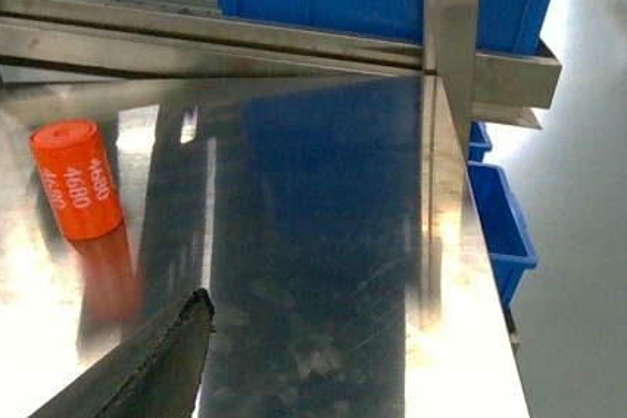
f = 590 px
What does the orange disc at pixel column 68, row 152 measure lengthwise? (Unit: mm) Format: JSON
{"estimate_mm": 92}
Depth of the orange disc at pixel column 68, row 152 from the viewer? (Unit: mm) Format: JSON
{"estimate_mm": 423}
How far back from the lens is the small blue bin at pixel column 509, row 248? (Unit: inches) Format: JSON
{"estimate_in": 46}
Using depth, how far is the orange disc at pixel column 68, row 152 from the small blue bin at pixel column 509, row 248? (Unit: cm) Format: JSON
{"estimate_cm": 90}
